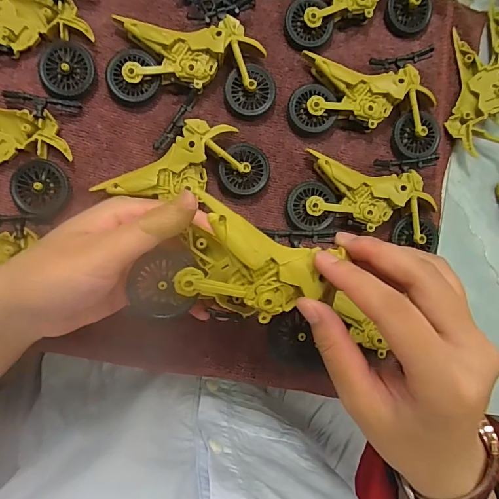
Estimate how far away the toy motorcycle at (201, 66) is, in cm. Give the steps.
Endpoints: (107, 71), (275, 84)
Real span ~ 12.0 cm
Apparent span = sqrt((275 - 107)**2 + (84 - 71)**2) = 169 px
Focal length ~ 370 px
Depth = focal length * real span / apparent span = 370 * 12.0 / 169 = 26.3 cm
